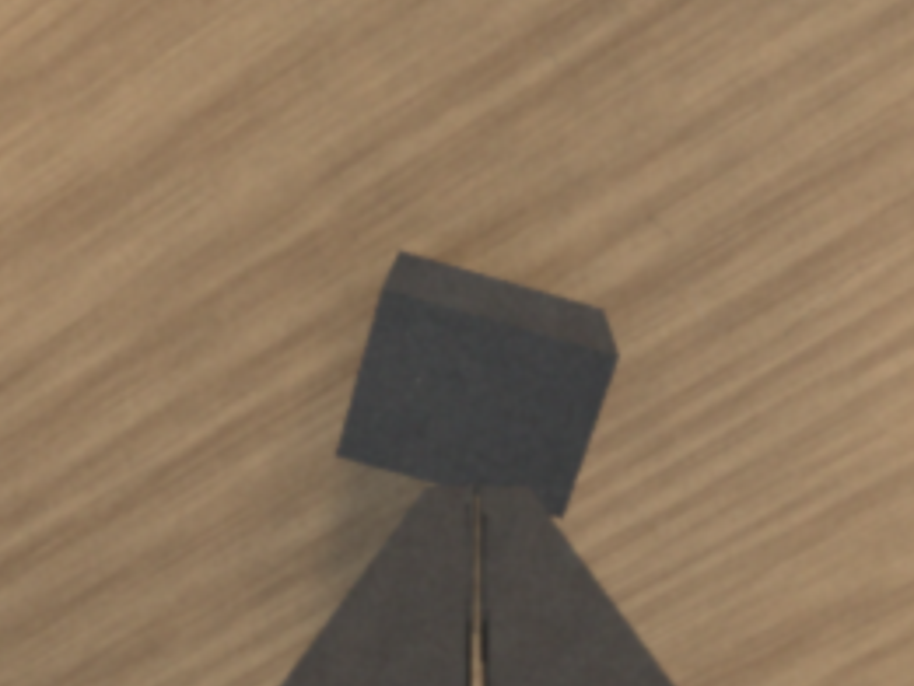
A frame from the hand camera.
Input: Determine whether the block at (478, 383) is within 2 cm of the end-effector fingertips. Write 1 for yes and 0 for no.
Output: 0
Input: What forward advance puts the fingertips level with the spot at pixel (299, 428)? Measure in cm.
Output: 7.0
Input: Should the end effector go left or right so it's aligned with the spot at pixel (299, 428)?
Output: left
